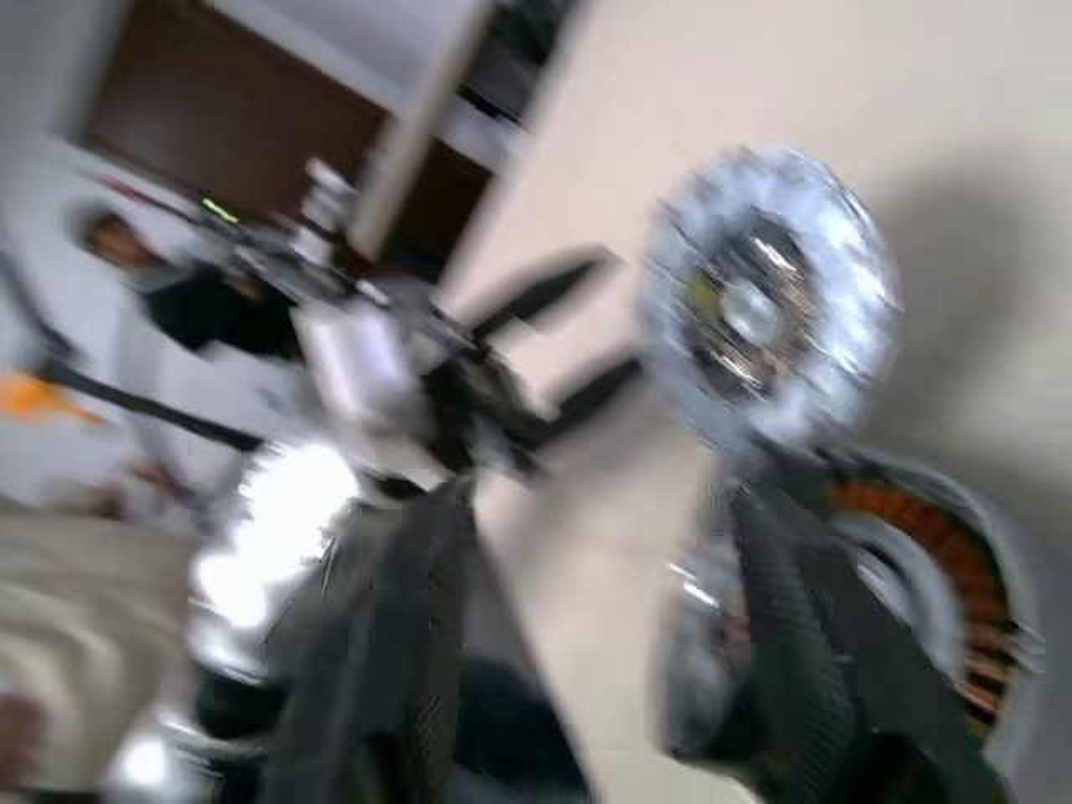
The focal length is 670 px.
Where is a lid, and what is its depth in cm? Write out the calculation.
Pixel: (767, 300)
Endpoints: (758, 152), (777, 444)
Apparent span = sqrt((777 - 758)**2 + (444 - 152)**2) = 293 px
Physical span ~ 7.6 cm
Distance from the camera = focal length * physical span / apparent span = 670 * 7.6 / 293 = 17.4 cm
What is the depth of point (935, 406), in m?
0.184
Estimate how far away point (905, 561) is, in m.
0.142
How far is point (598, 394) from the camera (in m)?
0.238
